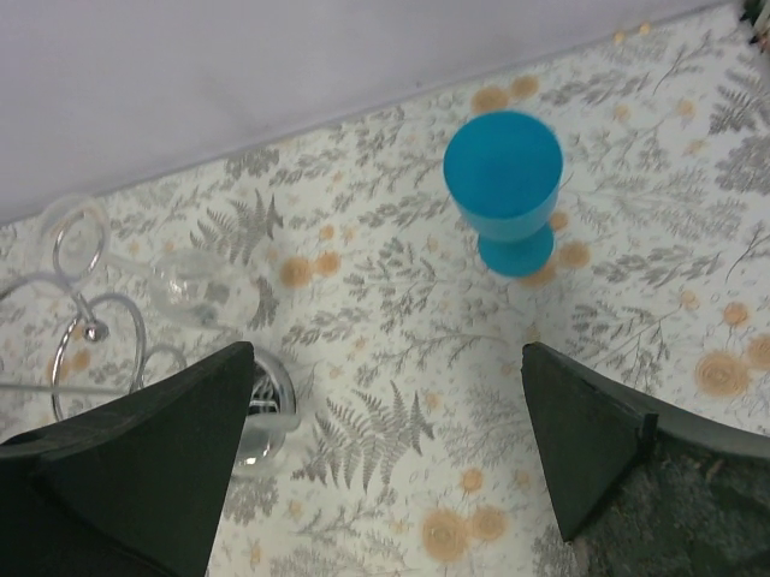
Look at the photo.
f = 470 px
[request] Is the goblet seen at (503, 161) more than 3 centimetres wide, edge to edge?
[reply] Yes.
